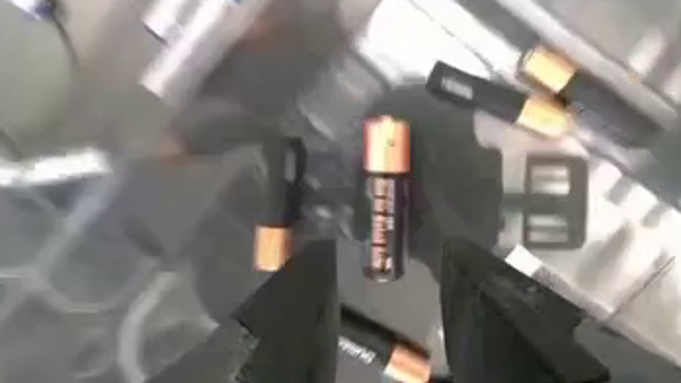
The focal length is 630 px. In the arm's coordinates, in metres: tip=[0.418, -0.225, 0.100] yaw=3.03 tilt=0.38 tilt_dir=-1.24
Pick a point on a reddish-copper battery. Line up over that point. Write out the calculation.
Reddish-copper battery: at (387, 133)
Going straight down, the gripper lands at: (402, 216)
Gap right in the image ~ -0.005 m
Gap up in the image ~ 0.025 m
Image right, in the arm's axes = (cos(yaw), sin(yaw)) = (cos(3.03), sin(3.03)) = (-0.994, 0.111)
Image up, in the arm's axes = (-sin(yaw), cos(yaw)) = (-0.111, -0.994)
Move = gap right * image right + gap up * image up = -0.005 * (-0.994, 0.111) + 0.025 * (-0.111, -0.994) = (0.002, -0.025) m
New position = tip + move = (0.418, -0.225) + (0.002, -0.025) = (0.420, -0.250) m
Distance to move = sqrt(0.002**2 + (-0.025)**2) = 0.025 m
Lined up to begin with (within 0.02 m)? 0.025 >= 0.02, so no
